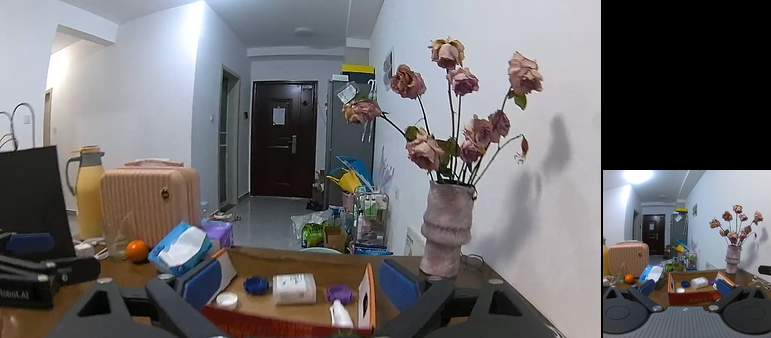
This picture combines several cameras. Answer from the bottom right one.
**Question:** What's the distance between the brown worktop at (659, 292) and point (655, 288)? (in cm) Number only.
**Answer:** 5.6

**Question:** Distance of point (728, 226) relative to point (642, 328)? (in cm) Number only.
**Answer:** 127.5

**Question:** Given point (607, 231) and the blue cap at (685, 283), return the one farther from the camera.
**Answer:** point (607, 231)

**Question:** What depth would a depth sensor at the camera report for point (642, 328)? (in cm) Number only.
**Answer:** 3.6

**Question:** How much extra distance from the camera does point (667, 231) have compared with the brown worktop at (659, 292)? (in cm) Number only.
**Answer:** 423.7

